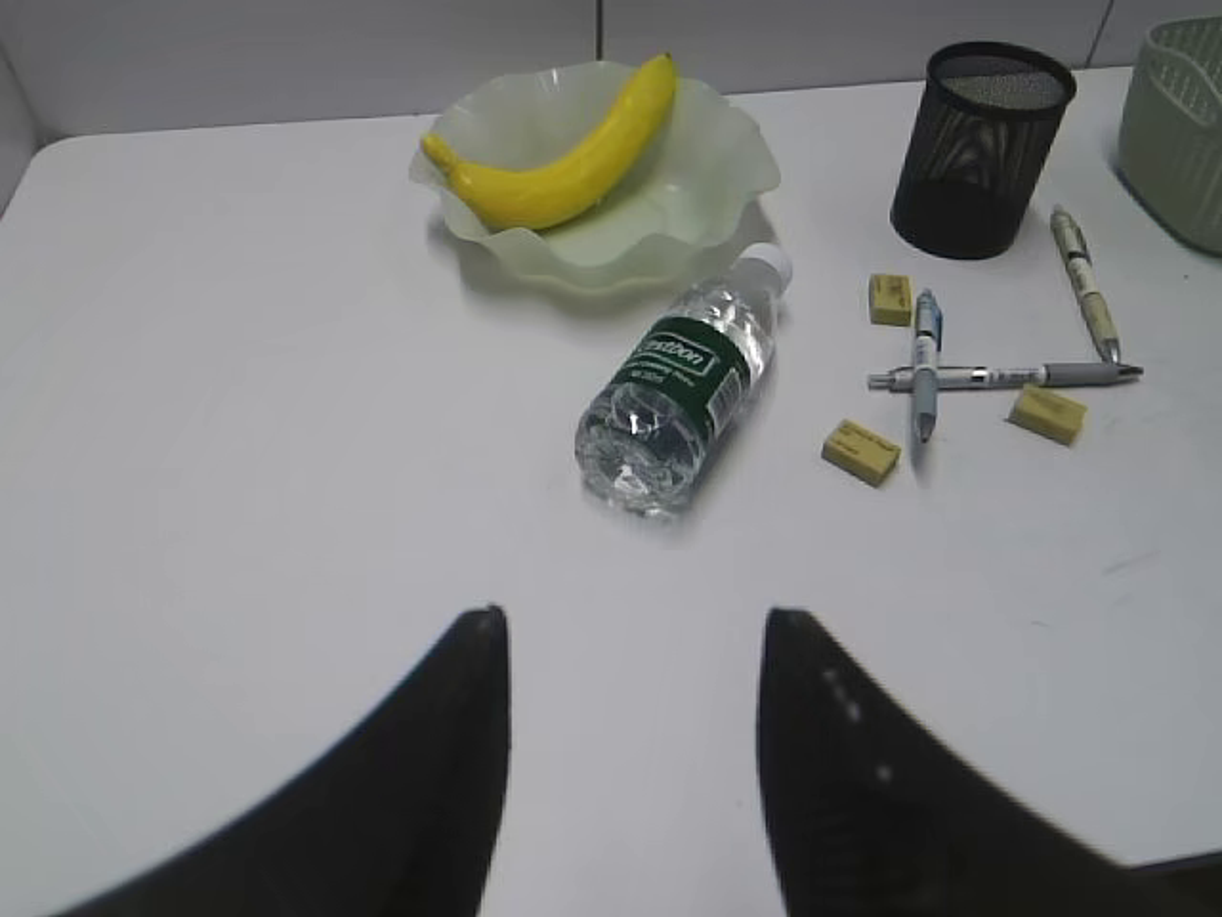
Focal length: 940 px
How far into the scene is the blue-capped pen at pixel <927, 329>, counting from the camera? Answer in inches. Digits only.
20.1
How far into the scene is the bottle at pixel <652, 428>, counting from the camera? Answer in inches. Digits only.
16.3
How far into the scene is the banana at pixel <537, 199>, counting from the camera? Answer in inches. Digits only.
22.5
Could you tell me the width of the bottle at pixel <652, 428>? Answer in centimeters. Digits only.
5.7
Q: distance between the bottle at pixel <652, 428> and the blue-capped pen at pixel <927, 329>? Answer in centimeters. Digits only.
18.9
